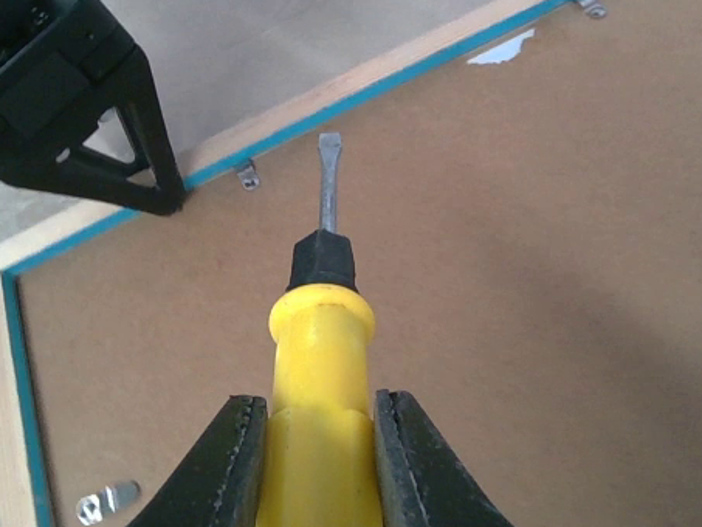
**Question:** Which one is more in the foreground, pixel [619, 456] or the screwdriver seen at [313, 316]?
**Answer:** The screwdriver seen at [313, 316].

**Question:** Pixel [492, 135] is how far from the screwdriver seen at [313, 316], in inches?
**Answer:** 7.2in.

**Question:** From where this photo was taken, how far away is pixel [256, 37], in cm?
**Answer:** 32.5cm.

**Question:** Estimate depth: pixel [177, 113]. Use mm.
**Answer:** 309mm.

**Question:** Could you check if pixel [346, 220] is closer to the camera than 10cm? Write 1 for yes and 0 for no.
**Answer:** 0

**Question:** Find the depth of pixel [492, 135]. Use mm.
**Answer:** 263mm.

